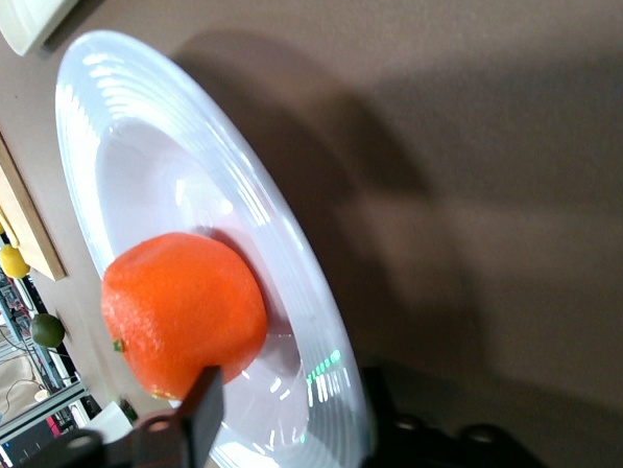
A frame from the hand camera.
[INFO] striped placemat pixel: No striped placemat visible.
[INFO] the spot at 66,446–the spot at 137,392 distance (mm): 502
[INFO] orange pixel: 184,311
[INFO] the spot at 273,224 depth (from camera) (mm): 105
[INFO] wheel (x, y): Wheel not visible.
